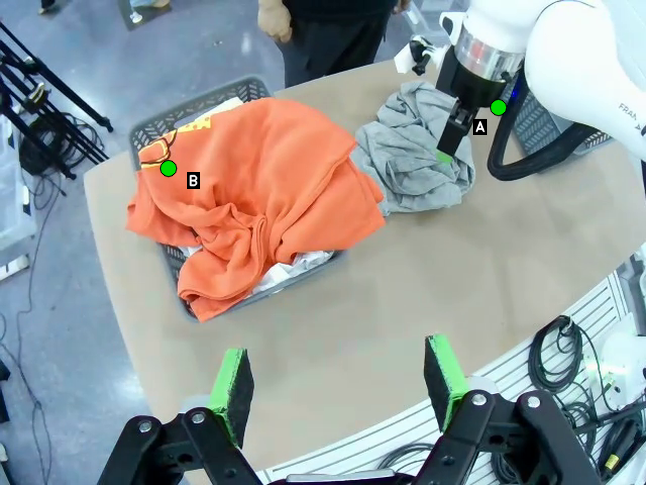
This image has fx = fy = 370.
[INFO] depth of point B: 422 millimetres
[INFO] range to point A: 661 millimetres
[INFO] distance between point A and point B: 633 millimetres
